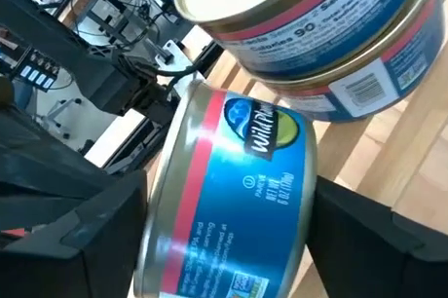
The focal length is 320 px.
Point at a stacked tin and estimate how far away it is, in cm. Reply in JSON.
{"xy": [323, 24], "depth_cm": 10.2}
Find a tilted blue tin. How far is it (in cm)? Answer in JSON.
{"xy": [236, 200], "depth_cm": 8.9}
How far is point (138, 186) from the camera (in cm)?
8.8
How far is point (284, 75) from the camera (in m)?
0.127
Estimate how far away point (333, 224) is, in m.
0.085
